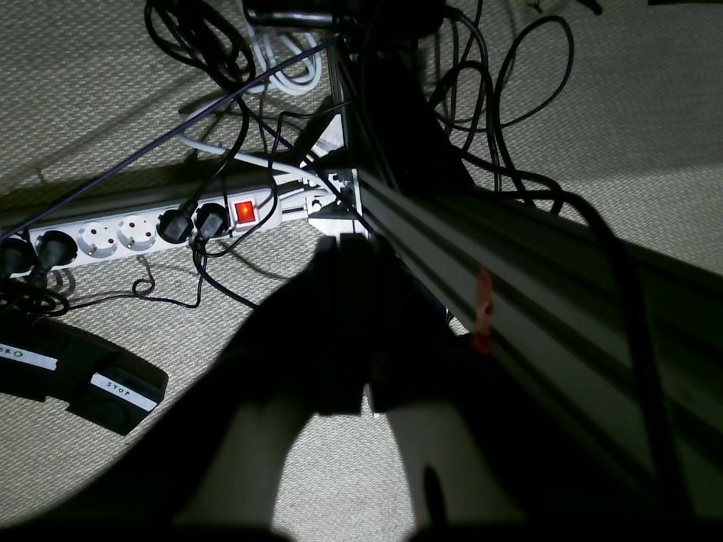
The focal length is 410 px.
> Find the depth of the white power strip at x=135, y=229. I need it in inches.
around 19.0 inches
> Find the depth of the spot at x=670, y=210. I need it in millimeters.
around 737 millimeters
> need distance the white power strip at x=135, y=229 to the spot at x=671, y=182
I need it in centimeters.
around 83.9 centimeters
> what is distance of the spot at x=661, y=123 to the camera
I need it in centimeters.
around 66.5 centimeters
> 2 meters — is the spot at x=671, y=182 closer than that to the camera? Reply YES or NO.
YES
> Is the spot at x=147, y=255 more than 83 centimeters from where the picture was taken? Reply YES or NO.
NO
